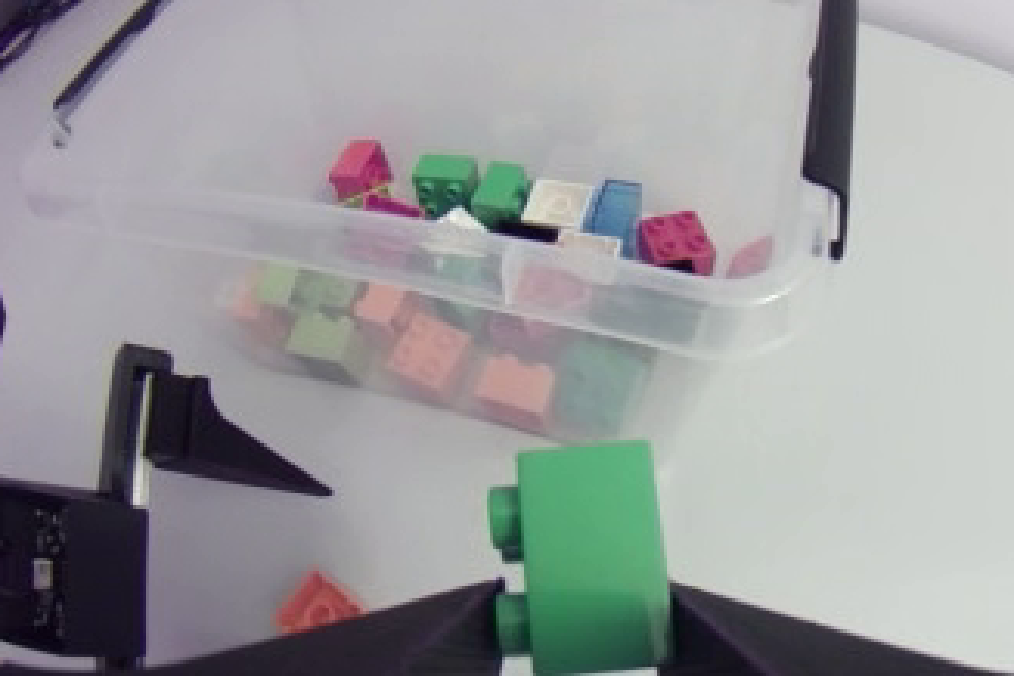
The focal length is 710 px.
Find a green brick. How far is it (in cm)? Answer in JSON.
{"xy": [590, 559], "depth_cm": 10.0}
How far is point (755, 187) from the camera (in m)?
0.320
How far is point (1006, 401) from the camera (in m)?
0.327
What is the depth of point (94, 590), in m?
0.163
